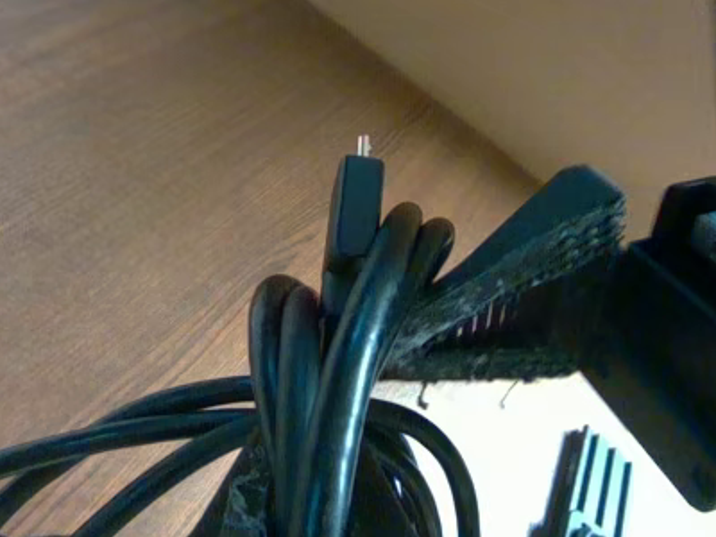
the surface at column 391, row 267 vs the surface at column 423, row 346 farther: the surface at column 423, row 346
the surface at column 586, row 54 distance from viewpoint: 73.0 centimeters
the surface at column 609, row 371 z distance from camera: 17.5 centimeters
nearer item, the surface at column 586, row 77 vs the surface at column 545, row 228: the surface at column 545, row 228
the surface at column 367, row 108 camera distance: 75.5 centimeters
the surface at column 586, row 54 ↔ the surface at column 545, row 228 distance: 67.5 centimeters
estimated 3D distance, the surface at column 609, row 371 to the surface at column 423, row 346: 6.0 centimeters
